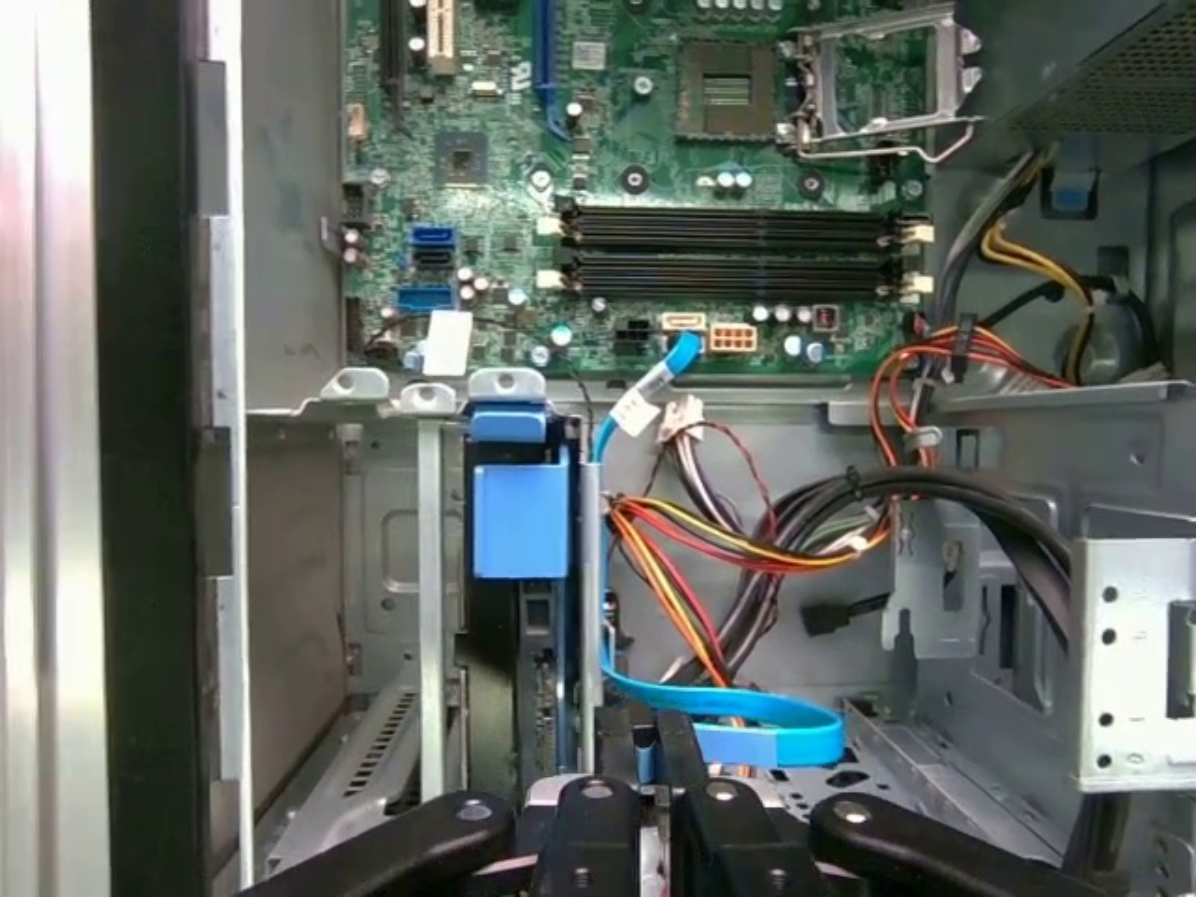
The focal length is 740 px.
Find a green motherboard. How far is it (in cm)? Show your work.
Pixel: (509, 122)
Edge pixels: (346, 188), (922, 188)
Apparent size = 922 − 346 = 576 px
Real size ≈ 24.1 cm
Distance = focal length × real size ÷ apparent size = 740 × 24.1 ÷ 576 = 31.0 cm
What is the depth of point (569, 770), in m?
0.181
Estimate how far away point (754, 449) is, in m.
0.328
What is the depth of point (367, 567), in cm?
32.4
